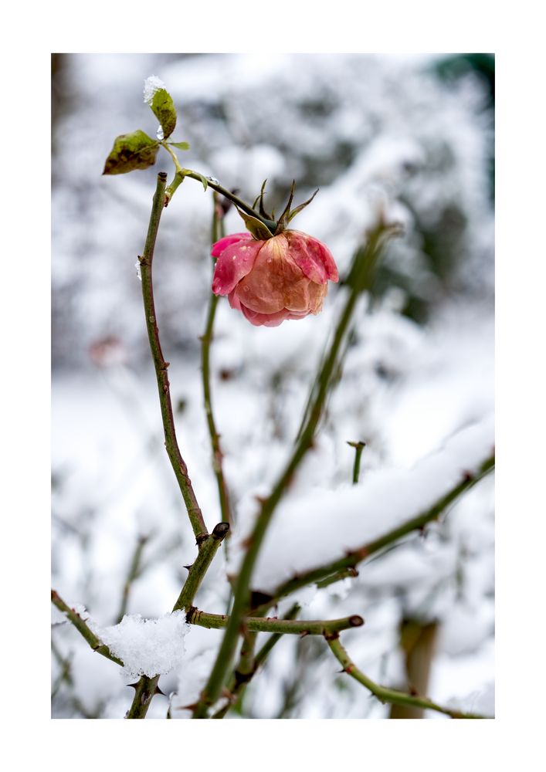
### Length of the clump of snow seen at (358, 510) (longest side) in m? No need to be exact. Reply in plain English.
Somewhere around 0.14 meters.

### Find the true width of the wilted rose bloom. [m] No need to be exact. Reply in plain English.
I'd say 0.07 meters.

### Find the true width of the rose petal seen at (274, 281). [m] No need to be exact. Reply in plain English.
Around 0.04 meters, I'd say.

### Can you tell how far the wilted rose bloom is from the camera in m? No need to be exact. Reply in plain English.
0.57 meters.

### Estimate the distance from the camera to the rose petal seen at (274, 281). [m] No need to be exact. Reply in plain English.
Depth: 0.57 meters.

### Can u tell how long the thin twig seen at (163, 367) is
[m] No need to be exact. Reply in plain English.
Probably 0.20 meters.

